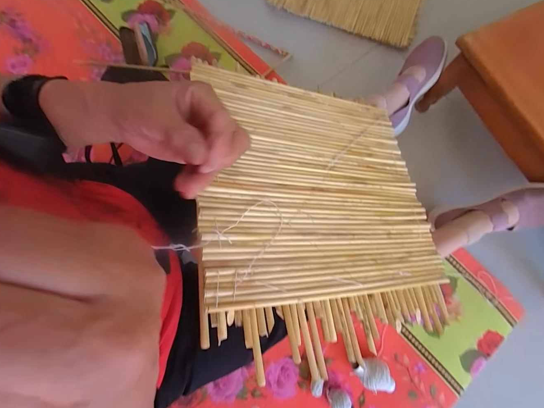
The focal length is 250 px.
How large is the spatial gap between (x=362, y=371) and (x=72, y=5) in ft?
4.49

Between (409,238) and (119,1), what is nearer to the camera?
(409,238)

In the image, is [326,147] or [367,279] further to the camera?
[326,147]

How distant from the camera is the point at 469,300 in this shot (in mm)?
642

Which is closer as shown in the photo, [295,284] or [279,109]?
[295,284]

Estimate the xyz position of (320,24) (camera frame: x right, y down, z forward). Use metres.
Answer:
(0.159, -0.595, 0.855)

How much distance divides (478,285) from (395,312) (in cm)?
40.2

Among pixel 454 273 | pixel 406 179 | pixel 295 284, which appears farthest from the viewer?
pixel 454 273

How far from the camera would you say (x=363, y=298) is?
15.78 inches

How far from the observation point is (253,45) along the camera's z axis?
32.64 inches

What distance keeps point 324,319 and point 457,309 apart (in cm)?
49.3

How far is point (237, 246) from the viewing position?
34.7 cm

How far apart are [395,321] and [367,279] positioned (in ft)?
0.27

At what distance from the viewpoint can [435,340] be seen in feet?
2.03

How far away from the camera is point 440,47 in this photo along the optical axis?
23.91 inches

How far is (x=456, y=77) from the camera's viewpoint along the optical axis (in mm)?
641

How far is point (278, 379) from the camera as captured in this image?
594mm

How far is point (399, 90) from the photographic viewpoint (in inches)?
26.52

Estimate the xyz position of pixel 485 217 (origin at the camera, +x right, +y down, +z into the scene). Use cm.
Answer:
(48.1, 3.0, 57.1)

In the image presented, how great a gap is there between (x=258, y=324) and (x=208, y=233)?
5.26 inches

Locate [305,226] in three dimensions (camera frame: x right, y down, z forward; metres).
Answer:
(0.053, 0.036, 0.404)

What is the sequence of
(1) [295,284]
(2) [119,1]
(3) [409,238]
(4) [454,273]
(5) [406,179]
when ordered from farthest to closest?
(2) [119,1] > (4) [454,273] > (5) [406,179] > (3) [409,238] > (1) [295,284]

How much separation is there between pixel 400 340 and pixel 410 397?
0.12m
